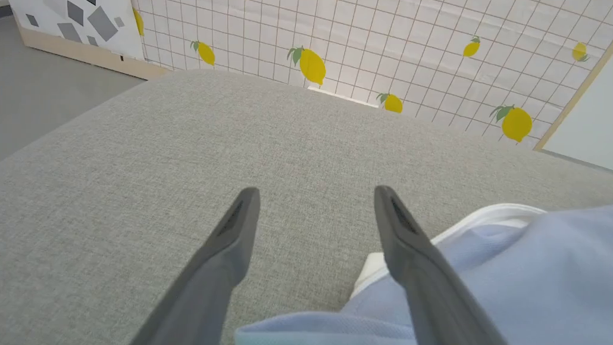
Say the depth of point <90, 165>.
0.213 m
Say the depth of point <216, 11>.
0.814 m
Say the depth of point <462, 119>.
0.817 m
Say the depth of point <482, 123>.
0.807 m
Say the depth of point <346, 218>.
0.199 m
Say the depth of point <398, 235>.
0.081 m
